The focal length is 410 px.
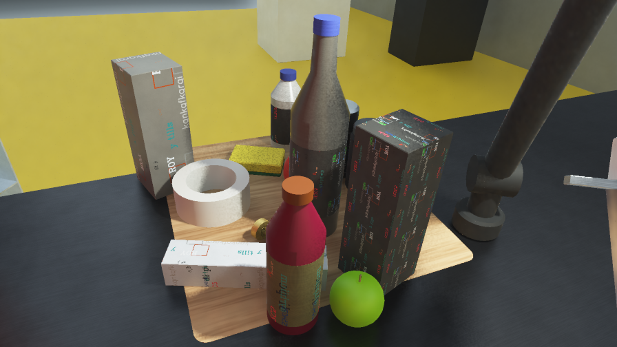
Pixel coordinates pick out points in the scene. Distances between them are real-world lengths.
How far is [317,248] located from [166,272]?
211mm

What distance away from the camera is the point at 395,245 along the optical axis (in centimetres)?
46.2

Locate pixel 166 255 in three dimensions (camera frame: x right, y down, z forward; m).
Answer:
(-0.173, 0.101, 0.496)

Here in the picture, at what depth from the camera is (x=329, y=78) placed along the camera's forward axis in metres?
0.477

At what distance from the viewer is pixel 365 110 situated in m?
2.612

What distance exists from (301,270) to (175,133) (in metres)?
0.330

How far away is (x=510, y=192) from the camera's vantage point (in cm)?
55.9

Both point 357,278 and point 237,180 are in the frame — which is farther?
point 237,180

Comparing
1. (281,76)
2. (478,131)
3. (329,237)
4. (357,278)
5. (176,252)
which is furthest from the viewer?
(478,131)

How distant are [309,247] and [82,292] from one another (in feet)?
0.997

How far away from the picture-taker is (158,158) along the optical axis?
0.615 metres

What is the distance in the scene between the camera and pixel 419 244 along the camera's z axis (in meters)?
0.509

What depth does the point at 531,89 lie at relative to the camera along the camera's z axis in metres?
0.448

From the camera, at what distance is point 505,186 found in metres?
0.554

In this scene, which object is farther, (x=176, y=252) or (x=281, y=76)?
(x=281, y=76)

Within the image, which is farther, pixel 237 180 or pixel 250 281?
pixel 237 180

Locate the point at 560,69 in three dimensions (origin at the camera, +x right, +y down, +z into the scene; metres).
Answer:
(0.259, -0.107, 0.417)

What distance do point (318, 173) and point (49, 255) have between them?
1.225ft

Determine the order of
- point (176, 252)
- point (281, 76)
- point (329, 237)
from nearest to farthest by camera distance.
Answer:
point (176, 252)
point (329, 237)
point (281, 76)

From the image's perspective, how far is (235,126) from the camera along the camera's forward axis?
7.694 ft

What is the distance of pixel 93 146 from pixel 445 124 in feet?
6.015

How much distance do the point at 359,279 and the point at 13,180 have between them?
4.385 feet

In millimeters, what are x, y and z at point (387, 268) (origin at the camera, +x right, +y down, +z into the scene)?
(93, 112, 478)
